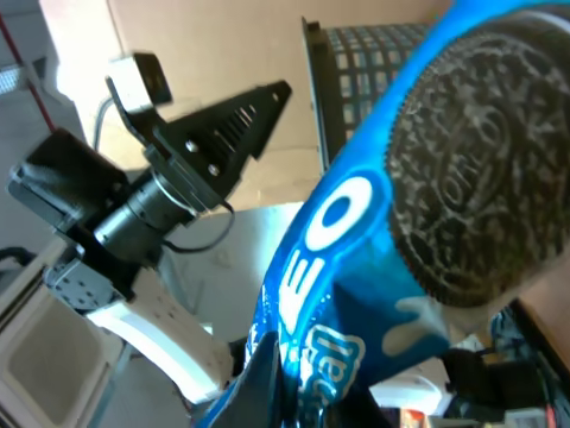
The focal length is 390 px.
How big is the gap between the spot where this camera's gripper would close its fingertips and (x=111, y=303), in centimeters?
32.6

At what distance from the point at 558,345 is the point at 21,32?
2.870 meters

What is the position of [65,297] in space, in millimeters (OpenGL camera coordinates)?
(-198, -76, -355)

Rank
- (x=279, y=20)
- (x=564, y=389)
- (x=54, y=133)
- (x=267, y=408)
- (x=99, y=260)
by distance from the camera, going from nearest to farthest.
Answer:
(x=267, y=408), (x=54, y=133), (x=99, y=260), (x=564, y=389), (x=279, y=20)

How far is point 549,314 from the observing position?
18.86 inches

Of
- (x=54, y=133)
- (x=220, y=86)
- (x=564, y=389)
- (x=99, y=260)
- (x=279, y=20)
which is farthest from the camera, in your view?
(x=220, y=86)

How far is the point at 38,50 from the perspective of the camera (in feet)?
7.604

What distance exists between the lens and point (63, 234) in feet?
1.082

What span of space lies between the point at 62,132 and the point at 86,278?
126mm

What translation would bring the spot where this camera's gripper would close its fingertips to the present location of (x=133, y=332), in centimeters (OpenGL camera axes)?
(-15.6, -8.5, -30.0)

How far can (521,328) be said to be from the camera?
519mm

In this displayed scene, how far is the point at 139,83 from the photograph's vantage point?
0.964 ft

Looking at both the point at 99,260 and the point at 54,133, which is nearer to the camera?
the point at 54,133

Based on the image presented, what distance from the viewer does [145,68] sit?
0.301 metres

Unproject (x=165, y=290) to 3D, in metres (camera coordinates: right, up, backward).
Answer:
(-0.132, -0.085, -0.434)

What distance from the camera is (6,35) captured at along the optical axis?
2.255m

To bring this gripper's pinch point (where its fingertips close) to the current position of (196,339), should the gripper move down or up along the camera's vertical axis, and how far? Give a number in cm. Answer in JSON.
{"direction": "down", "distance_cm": 11.0}

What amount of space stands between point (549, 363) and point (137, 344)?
0.498m

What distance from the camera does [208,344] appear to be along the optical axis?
0.467 m

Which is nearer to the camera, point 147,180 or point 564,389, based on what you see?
point 147,180

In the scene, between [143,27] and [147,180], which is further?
[143,27]

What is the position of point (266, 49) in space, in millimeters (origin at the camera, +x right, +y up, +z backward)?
(-37, 342, -800)

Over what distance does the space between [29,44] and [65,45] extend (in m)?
1.955

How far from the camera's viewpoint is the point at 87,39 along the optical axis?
2.581ft

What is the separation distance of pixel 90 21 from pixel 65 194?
2.068ft

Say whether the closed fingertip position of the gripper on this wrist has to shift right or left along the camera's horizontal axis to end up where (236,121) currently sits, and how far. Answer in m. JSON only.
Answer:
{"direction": "left", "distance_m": 0.036}

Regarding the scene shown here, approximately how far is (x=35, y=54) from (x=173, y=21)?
6.782 feet
